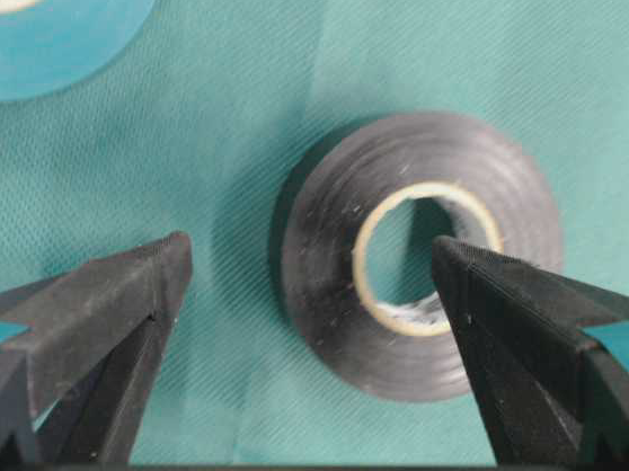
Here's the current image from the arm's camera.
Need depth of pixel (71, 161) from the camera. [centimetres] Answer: 16.3 centimetres
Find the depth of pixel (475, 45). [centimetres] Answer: 18.3 centimetres
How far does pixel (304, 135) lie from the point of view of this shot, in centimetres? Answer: 17.6 centimetres
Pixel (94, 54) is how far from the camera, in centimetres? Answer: 14.5 centimetres
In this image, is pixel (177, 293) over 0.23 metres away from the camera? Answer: no
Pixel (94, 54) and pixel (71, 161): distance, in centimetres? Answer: 2.9 centimetres
